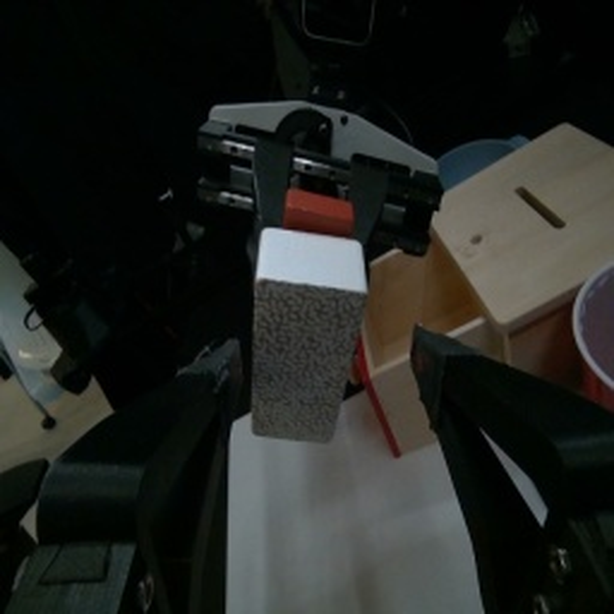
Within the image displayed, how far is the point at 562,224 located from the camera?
29.3 centimetres

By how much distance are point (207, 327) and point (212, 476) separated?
1.796ft

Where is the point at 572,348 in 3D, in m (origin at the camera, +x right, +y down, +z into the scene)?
(0.207, 0.024, 0.291)

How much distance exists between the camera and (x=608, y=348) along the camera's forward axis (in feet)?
0.89

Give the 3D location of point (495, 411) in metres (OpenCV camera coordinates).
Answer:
(0.046, 0.019, 0.092)

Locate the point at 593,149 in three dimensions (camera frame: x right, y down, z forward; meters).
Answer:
(0.249, -0.103, 0.323)

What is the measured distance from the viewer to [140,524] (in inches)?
2.78

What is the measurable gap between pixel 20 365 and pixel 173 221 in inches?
34.42

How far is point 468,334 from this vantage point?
0.941ft

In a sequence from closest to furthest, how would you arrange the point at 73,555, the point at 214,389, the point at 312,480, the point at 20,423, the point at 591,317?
the point at 73,555
the point at 214,389
the point at 591,317
the point at 312,480
the point at 20,423

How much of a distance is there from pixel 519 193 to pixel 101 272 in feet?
2.30

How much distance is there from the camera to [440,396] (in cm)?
12.4

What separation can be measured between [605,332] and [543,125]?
0.41m

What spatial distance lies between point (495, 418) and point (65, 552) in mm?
95

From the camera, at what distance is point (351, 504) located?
351mm

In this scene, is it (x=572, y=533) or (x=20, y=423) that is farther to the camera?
(x=20, y=423)

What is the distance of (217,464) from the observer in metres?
0.12

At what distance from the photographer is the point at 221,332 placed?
613mm

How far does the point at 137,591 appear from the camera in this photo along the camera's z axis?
0.07 meters

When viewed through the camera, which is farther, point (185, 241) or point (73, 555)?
point (185, 241)

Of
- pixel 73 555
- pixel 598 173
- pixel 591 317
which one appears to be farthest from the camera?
pixel 598 173

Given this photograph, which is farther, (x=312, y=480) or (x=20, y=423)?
(x=20, y=423)

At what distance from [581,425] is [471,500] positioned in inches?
1.54
